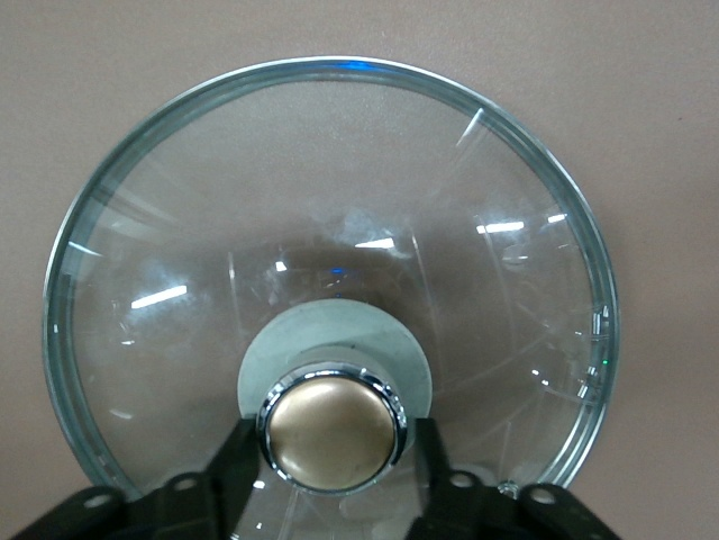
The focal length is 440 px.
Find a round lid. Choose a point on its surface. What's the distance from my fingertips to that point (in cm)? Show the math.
Where the fingertips would meet: pixel (335, 439), depth ≈ 16.4 cm
Round lid: pixel (293, 182), depth ≈ 17.4 cm
Forward = object depth − fingertip depth = 17.4 − 16.4 = 1.0 cm
Right of the fingertips ≈ -1.7 cm
Down from the fingertips ≈ -9.9 cm
Total distance = √(forward² + right² + down²) = √(1.0² + (-1.7)² + (-9.9)²) = 10.1 cm
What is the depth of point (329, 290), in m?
0.182
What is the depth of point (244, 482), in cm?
14.0
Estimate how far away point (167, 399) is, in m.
0.190
